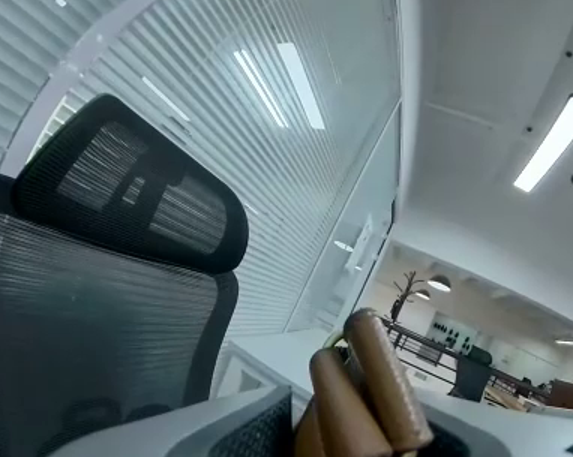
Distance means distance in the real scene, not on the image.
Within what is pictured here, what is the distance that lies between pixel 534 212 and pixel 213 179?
12.999ft

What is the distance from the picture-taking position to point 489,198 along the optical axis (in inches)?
100.34

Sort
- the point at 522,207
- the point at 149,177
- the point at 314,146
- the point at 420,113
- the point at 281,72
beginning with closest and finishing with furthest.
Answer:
the point at 149,177
the point at 281,72
the point at 314,146
the point at 420,113
the point at 522,207

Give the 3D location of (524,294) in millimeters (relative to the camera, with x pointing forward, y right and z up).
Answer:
(2022, 3303, -774)

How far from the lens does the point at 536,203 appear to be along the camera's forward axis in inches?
78.83

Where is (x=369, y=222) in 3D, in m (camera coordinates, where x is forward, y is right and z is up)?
(1.711, 0.644, 0.062)

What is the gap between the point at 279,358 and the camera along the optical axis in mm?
721

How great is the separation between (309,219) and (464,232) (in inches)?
114.35

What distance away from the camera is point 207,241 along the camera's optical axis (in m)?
0.403

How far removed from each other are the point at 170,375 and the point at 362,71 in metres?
1.175

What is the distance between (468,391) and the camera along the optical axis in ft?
5.040

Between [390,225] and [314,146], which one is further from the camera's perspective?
[390,225]

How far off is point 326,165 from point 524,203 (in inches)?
130.64

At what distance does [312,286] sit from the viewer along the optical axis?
3.925 ft

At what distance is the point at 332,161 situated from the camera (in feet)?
3.063

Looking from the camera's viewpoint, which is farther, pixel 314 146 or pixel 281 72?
pixel 314 146

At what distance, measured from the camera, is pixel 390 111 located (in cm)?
128.7
